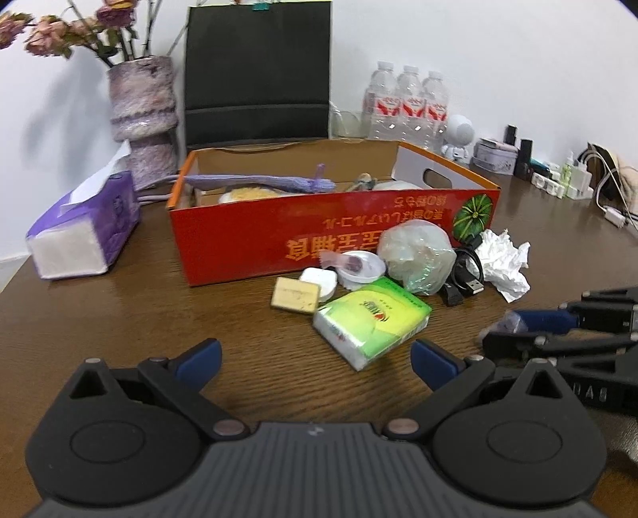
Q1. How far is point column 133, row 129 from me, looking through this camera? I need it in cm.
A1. 40.3

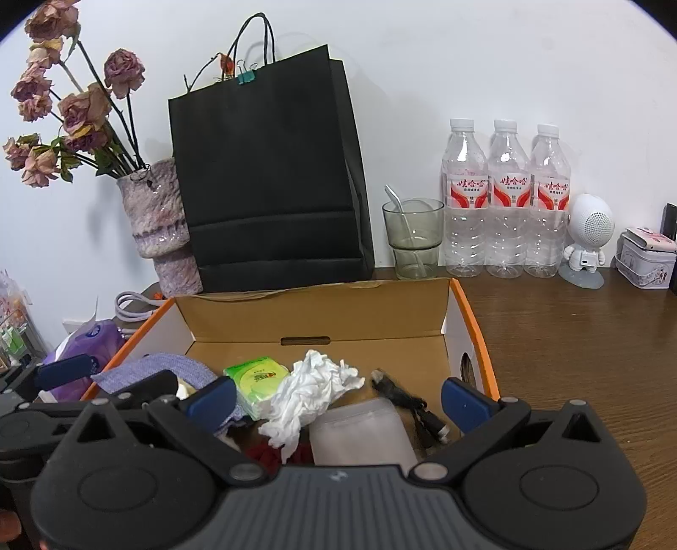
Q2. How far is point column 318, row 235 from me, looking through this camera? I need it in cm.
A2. 38.9

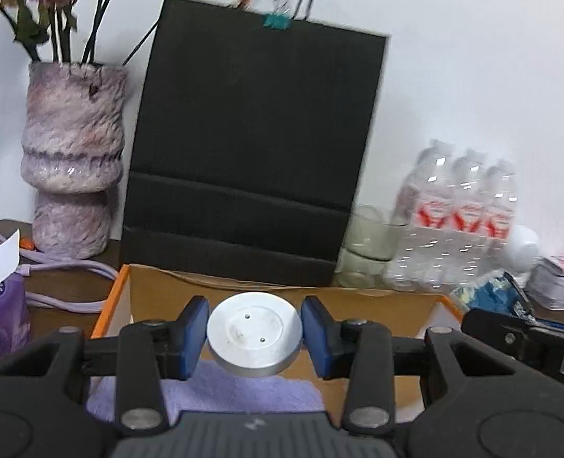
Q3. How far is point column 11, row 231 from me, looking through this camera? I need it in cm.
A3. 46.5

